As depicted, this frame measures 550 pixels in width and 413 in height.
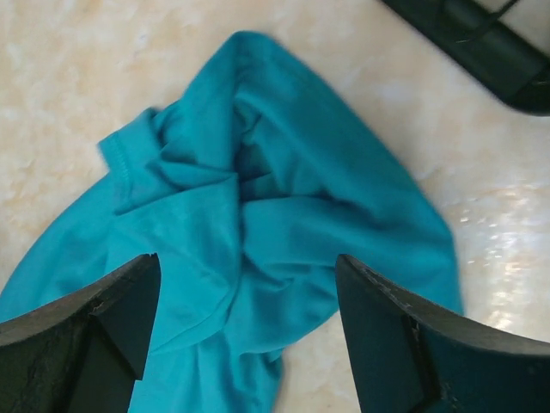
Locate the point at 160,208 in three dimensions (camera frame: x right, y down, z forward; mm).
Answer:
(-78, 1, 249)

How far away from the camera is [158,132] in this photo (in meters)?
0.267

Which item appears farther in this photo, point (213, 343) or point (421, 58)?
point (213, 343)

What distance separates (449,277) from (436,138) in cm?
7.9

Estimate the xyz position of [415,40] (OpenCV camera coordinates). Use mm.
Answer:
(80, -94, 215)

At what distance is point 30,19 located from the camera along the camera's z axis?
0.321 metres

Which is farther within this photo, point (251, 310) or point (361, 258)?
point (251, 310)

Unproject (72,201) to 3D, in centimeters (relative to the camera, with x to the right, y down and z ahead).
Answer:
(-18.6, -0.4, 33.1)

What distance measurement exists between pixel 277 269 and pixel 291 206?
0.042m

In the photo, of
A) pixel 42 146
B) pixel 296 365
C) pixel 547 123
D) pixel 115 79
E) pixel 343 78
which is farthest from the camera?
pixel 42 146

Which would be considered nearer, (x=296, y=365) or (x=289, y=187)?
(x=289, y=187)

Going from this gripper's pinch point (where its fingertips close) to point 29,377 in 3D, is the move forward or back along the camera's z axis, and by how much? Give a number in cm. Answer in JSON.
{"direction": "back", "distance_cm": 8.9}

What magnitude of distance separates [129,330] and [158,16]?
247 millimetres

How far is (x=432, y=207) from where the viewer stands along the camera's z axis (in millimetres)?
207

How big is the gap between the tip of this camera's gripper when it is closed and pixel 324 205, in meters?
0.086

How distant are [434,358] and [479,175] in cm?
17.2

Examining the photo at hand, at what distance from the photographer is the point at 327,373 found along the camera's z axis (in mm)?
261

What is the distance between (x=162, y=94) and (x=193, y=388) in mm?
235

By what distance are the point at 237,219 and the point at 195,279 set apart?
0.058 metres

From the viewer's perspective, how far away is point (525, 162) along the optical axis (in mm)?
204

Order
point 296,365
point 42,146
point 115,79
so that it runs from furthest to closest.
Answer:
point 42,146
point 115,79
point 296,365

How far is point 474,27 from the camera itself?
0.186m

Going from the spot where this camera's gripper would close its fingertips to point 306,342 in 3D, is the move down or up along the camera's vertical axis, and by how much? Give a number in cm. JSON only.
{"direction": "down", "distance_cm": 7.5}

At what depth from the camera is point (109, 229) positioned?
0.986 ft

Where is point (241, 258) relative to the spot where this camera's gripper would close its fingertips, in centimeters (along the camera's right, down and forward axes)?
(-1.0, 1.3, 9.7)

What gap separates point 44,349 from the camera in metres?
0.064

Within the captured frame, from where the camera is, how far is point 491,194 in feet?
0.695
